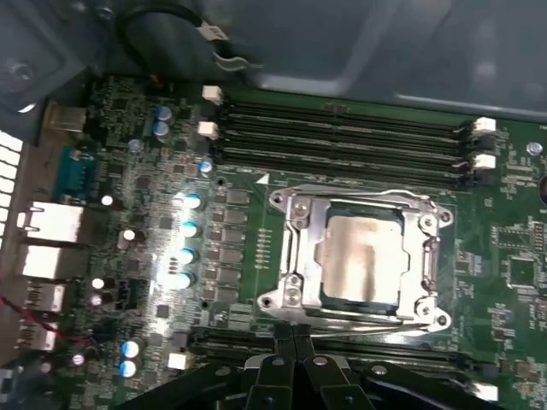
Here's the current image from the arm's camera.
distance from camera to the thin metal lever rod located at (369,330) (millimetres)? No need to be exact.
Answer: 176 mm
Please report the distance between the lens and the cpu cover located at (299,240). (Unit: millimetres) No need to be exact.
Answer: 179 mm
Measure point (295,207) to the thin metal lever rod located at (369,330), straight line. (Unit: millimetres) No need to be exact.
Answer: 75 mm
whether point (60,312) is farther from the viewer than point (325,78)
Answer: no
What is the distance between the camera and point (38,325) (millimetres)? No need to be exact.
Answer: 158 mm
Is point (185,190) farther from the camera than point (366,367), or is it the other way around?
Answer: point (185,190)
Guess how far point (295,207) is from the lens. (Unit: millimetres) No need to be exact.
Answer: 182 mm
